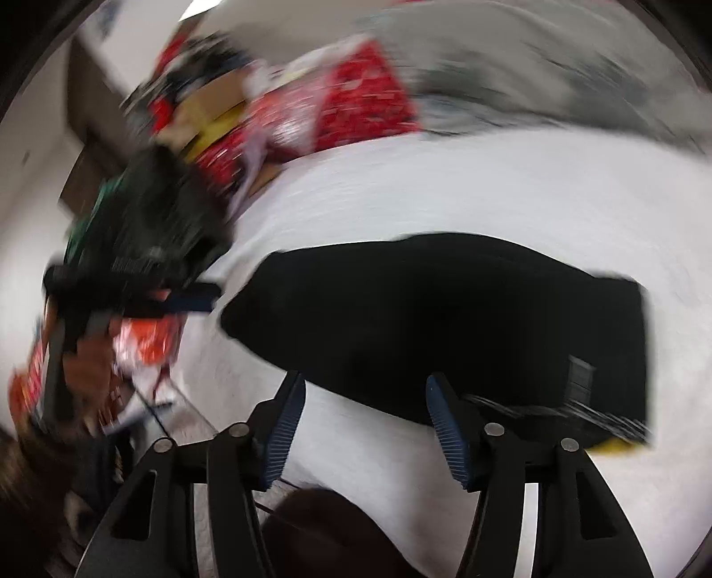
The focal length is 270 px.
Prompt: How far does the camera sit from the point at (462, 131)? Use a full sentence.
Response: In camera coordinates, the point at (462, 131) has a depth of 367 millimetres.

Prompt: I want to know how far the point at (324, 232) is from the camera. Use a full sentence.
Response: Judging by eye, the point at (324, 232) is 356 millimetres from the camera.

Prompt: depth from camera for the point at (445, 426)
Use a full sentence.
Response: From where the picture was taken, the point at (445, 426) is about 86 millimetres away.

Prompt: Which has the larger depth value, the point at (472, 138) or the point at (403, 114)? Use a full sentence.
Response: As for the point at (472, 138) and the point at (403, 114), the farther away is the point at (403, 114).

Prompt: camera to the point at (378, 468) distance pls
Use a full sentence.
Response: From where the picture was taken, the point at (378, 468) is about 172 millimetres away.

Prompt: The point at (290, 115) — depth? Use a full sentence.
Response: In this image, the depth of the point at (290, 115) is roughly 550 millimetres.

Prompt: Could you tell me how far apart the point at (378, 468) and the point at (472, 138) really are? Use a full sentence.
Response: The point at (378, 468) and the point at (472, 138) are 453 millimetres apart.

Prompt: Estimate, in the real 3D scene, the distance from the point at (324, 232) to the point at (462, 131). Use a full sentence.
Response: The segment joining the point at (324, 232) and the point at (462, 131) has a length of 289 millimetres.

